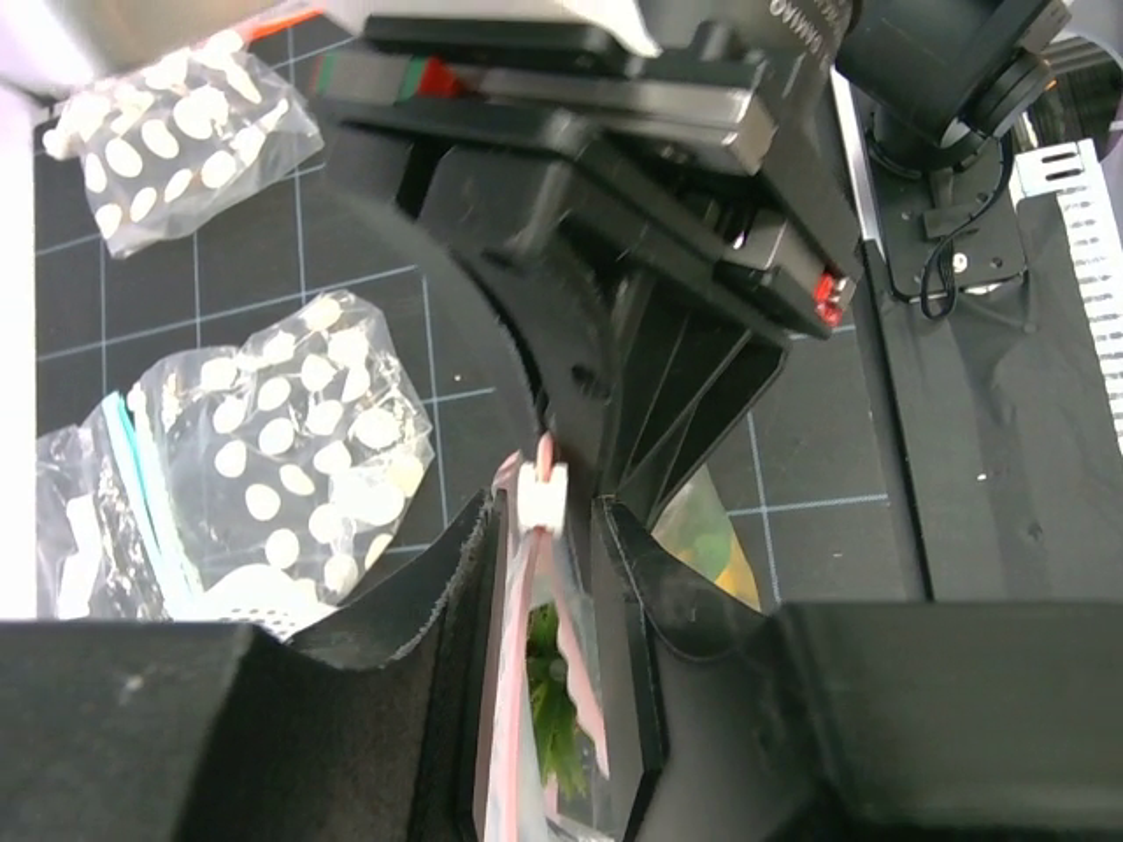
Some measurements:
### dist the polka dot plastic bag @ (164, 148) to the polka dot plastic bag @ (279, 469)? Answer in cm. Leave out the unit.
27.4

